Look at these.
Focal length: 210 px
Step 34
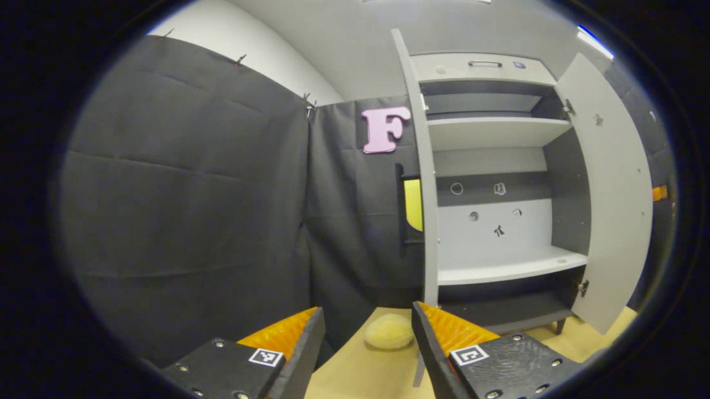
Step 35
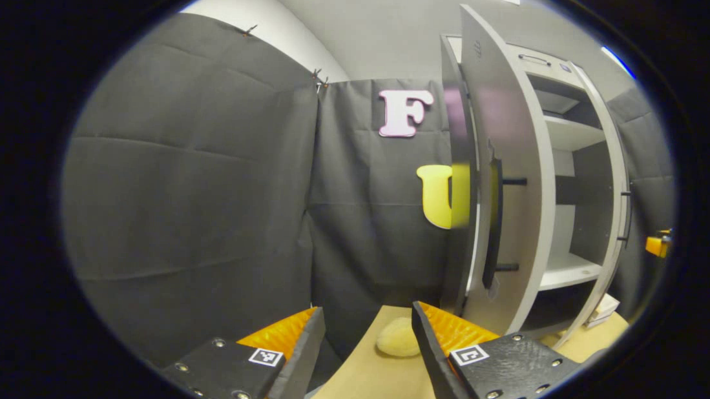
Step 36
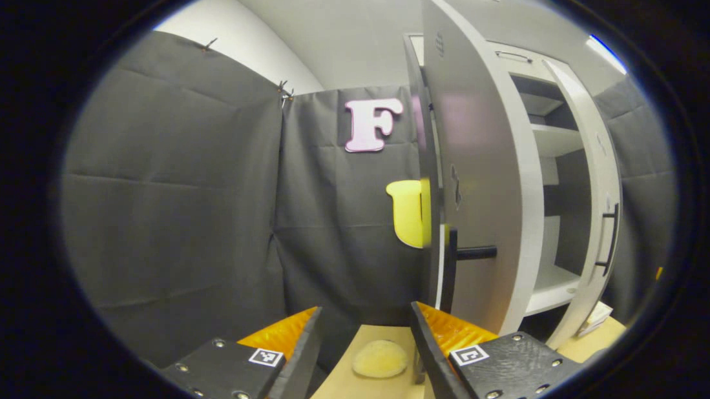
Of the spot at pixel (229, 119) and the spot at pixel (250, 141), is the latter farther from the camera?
yes
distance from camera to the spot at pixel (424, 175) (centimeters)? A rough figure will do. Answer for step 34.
~24 centimetres
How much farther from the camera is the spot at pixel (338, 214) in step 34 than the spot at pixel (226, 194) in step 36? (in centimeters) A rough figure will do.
42 centimetres
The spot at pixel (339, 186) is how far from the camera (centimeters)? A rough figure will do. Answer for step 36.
~86 centimetres
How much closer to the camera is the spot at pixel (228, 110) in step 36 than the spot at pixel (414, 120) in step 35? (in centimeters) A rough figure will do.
16 centimetres
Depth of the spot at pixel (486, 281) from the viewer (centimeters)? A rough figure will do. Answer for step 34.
~41 centimetres
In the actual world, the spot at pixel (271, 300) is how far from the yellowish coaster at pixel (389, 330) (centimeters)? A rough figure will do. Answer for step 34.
~54 centimetres
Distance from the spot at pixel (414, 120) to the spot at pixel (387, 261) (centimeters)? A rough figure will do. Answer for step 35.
~70 centimetres
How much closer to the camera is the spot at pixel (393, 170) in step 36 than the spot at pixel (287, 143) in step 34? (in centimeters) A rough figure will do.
28 centimetres
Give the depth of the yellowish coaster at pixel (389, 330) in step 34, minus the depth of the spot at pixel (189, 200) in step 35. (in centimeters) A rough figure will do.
13 centimetres
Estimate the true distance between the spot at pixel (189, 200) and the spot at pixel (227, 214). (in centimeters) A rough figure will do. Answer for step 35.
~15 centimetres
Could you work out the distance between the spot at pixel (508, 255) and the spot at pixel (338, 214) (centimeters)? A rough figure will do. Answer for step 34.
~84 centimetres
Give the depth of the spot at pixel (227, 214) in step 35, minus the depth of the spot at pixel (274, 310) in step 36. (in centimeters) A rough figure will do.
-19 centimetres
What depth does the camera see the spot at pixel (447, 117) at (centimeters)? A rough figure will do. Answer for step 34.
~71 centimetres
